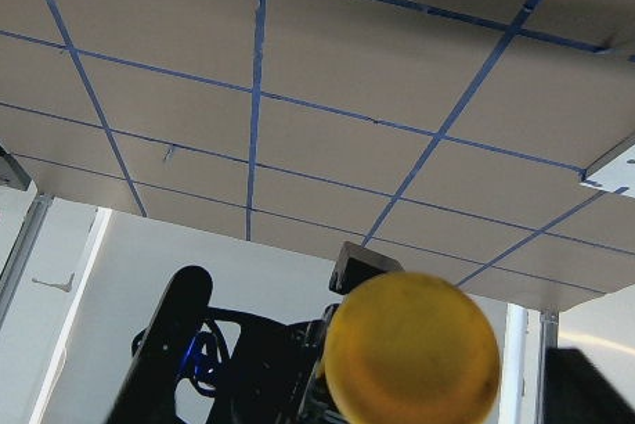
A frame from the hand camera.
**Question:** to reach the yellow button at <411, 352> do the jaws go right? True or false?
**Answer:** true

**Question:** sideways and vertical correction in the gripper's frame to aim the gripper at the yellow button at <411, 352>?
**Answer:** It's 1.0in to the right and 1.1in down.

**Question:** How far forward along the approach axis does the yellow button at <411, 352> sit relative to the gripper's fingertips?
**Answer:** About 2.9in along the axis.

